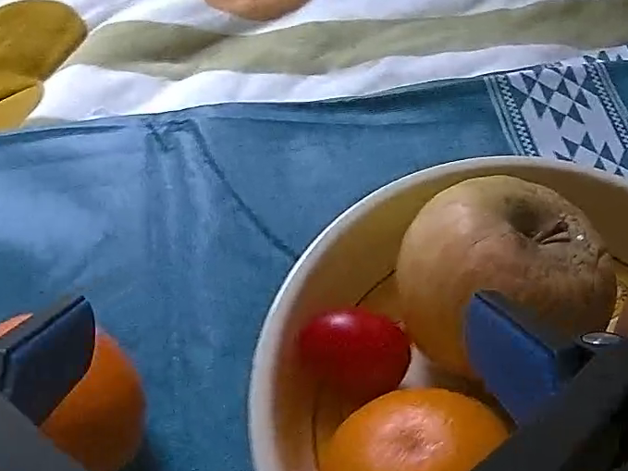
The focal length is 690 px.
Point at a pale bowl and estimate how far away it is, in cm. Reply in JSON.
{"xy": [269, 367], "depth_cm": 20.3}
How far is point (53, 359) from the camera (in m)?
0.13
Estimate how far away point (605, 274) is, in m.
0.19
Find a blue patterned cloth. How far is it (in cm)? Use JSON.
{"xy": [126, 210], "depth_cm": 28.9}
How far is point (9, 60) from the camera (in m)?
0.64
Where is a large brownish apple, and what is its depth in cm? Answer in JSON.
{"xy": [505, 247], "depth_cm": 19.3}
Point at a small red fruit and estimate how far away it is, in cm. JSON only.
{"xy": [352, 344], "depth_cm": 21.3}
